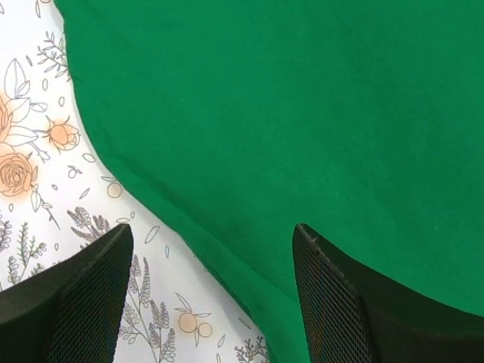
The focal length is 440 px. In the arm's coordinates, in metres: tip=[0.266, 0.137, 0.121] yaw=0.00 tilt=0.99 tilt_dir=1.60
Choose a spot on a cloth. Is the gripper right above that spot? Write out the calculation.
Cloth: at (346, 70)
Spot straight below the gripper: (220, 232)
Offset right in the picture: about 0.074 m
Offset up in the picture: about 0.096 m
Picture right, in the arm's axes = (cos(yaw), sin(yaw)) = (cos(0.00), sin(0.00)) = (1.000, 0.000)
Picture up, in the arm's axes = (-sin(yaw), cos(yaw)) = (0.000, 1.000)
Move = offset right * picture right + offset up * picture up = 0.074 * (1.000, 0.000) + 0.096 * (0.000, 1.000) = (0.074, 0.096) m
New position = tip + move = (0.266, 0.137) + (0.074, 0.096) = (0.340, 0.233) m
Length of the move = sqrt(0.074^2 + 0.096^2) = 0.121 m
Lined up (within 0.02 m)? 0.121 >= 0.02, so no
